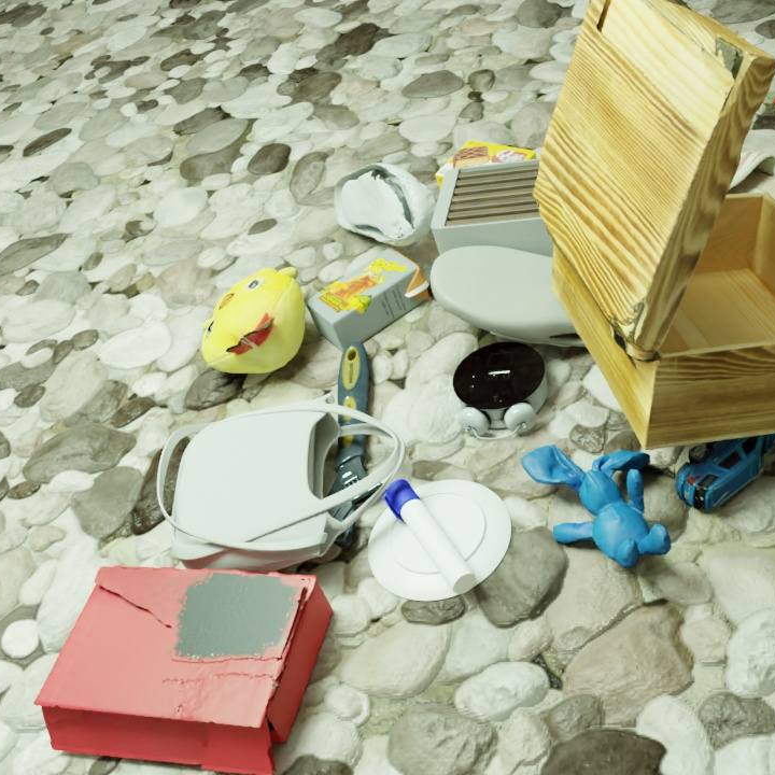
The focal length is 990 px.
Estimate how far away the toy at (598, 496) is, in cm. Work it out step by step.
Opposite edges: (522, 458), (669, 549)
Actual span: about 14.9 cm
Apparent span = sqrt((669 - 522)^2 + (549 - 458)^2) = 173 px
Depth = focal length * actual span / apparent span = 990 * 14.9 / 173 = 85.3 cm
